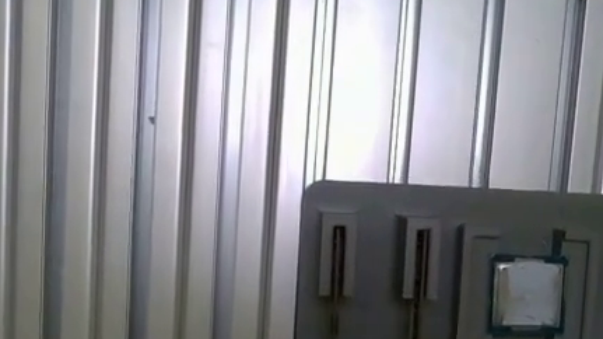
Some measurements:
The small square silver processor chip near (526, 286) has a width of 3 cm.
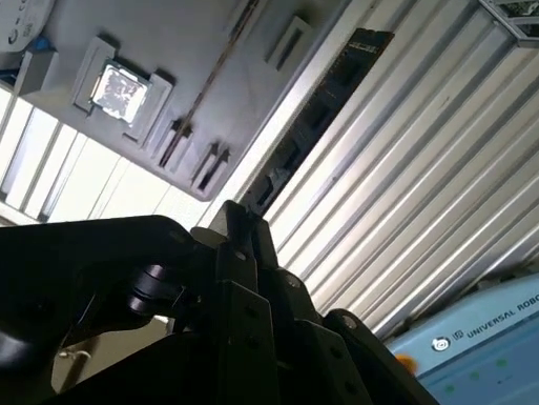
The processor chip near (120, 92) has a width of 4 cm.
